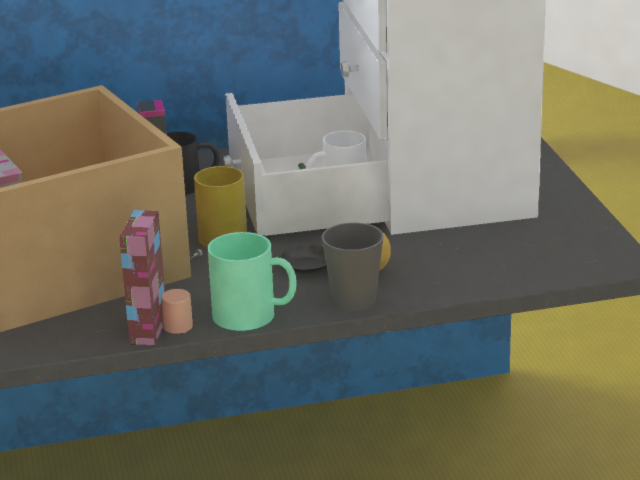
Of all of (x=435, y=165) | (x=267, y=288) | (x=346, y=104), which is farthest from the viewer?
(x=346, y=104)

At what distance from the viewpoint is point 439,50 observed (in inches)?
97.77

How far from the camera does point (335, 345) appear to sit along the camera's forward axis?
323.3cm

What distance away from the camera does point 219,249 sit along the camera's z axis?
2374mm

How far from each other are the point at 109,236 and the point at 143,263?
0.159 m

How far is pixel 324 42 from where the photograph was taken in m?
2.940

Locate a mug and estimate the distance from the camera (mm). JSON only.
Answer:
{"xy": [219, 202], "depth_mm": 2544}

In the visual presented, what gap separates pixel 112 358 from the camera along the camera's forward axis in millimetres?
2302

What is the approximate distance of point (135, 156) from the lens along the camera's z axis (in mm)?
2376

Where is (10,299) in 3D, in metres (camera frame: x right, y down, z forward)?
(-0.452, 0.087, 2.355)

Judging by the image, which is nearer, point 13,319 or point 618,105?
point 13,319

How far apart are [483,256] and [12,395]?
106.5 cm

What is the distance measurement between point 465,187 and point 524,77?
0.203m

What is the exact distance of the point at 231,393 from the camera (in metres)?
3.226

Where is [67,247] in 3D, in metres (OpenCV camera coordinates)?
(-0.371, 0.011, 2.369)

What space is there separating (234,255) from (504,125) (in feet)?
1.633

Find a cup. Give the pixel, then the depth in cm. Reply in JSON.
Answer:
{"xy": [353, 264], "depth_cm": 234.3}

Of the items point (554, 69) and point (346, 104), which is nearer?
point (346, 104)

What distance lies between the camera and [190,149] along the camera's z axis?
2738 mm
